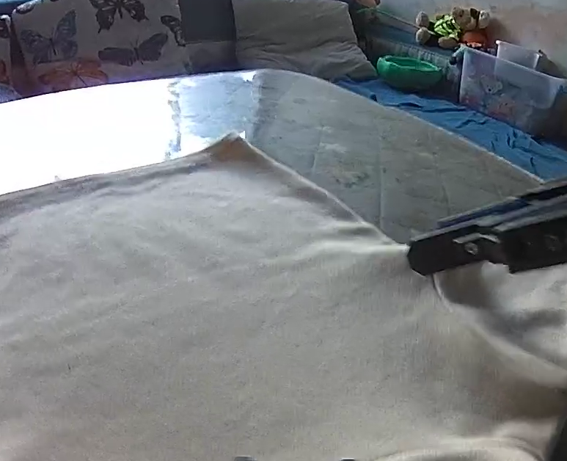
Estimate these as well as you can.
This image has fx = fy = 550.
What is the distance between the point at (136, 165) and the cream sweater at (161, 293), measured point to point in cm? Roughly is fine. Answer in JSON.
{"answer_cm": 18}
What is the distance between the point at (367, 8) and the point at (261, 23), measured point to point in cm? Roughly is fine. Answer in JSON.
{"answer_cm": 64}
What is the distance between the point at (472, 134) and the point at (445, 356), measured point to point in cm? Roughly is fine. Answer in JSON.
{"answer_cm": 166}
